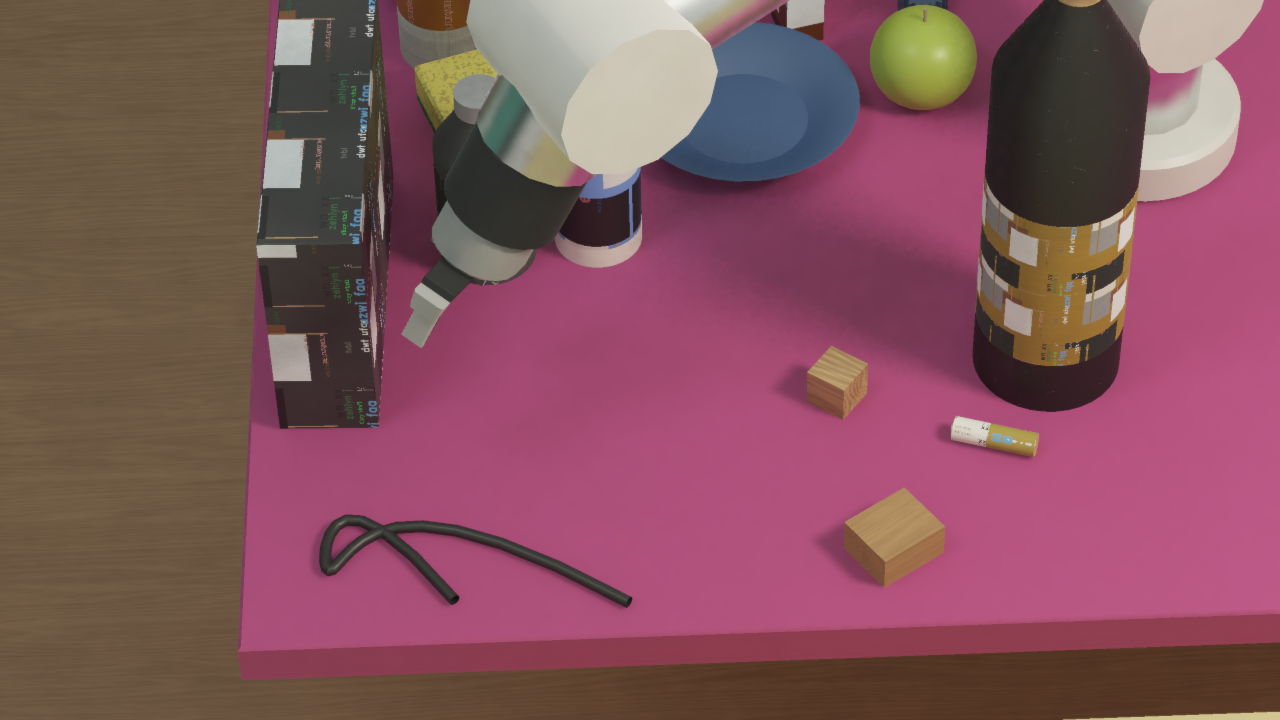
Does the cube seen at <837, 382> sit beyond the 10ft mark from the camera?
No.
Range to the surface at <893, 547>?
About 7.2ft.
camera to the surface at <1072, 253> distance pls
It's roughly 7.2ft from the lens.
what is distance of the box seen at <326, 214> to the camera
Close to 7.2ft.
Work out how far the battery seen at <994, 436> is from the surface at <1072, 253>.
It comes to 0.4ft.
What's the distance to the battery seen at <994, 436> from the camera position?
Its depth is about 7.4ft.
